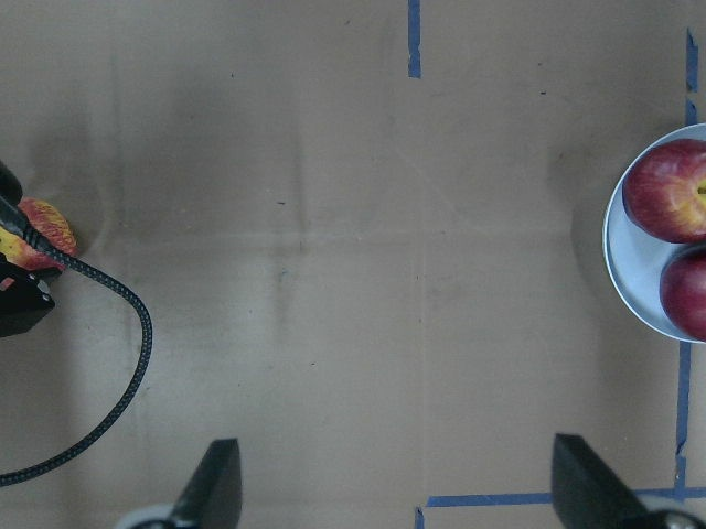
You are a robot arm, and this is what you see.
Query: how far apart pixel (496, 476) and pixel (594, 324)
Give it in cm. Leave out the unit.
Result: 16.1
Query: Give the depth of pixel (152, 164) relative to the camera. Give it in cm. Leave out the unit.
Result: 43.0
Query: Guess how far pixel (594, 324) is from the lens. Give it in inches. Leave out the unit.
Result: 17.6
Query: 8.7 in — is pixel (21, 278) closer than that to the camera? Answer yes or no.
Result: No.
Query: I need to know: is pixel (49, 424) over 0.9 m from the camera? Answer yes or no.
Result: No.
